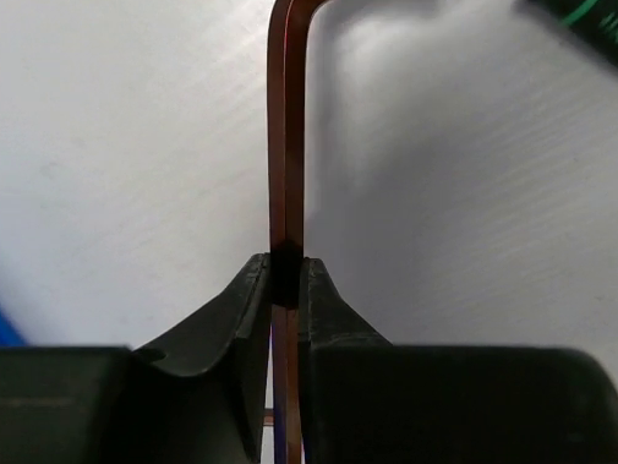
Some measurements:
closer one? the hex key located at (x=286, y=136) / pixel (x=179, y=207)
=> the hex key located at (x=286, y=136)
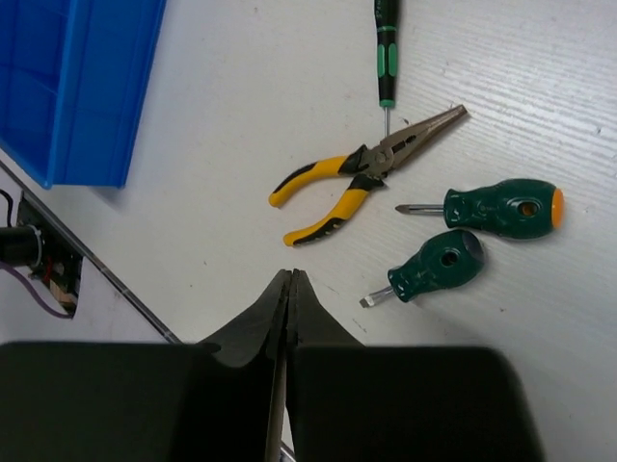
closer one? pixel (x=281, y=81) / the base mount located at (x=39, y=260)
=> pixel (x=281, y=81)
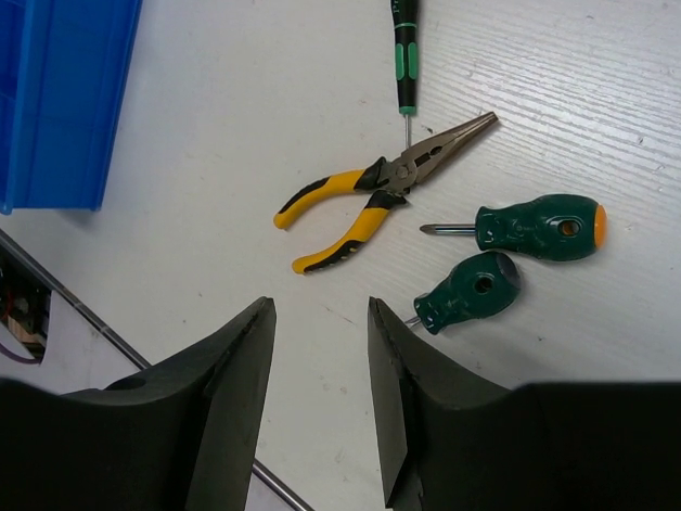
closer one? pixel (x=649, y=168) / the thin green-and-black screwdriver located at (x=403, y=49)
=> pixel (x=649, y=168)
